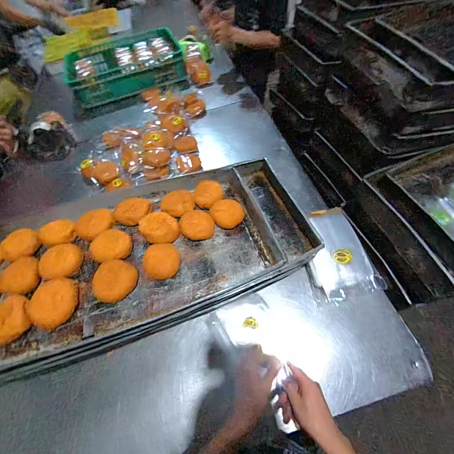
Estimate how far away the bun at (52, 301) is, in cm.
53.4
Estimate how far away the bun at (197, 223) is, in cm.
65.8
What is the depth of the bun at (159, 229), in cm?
63.6
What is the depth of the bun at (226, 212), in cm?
68.6
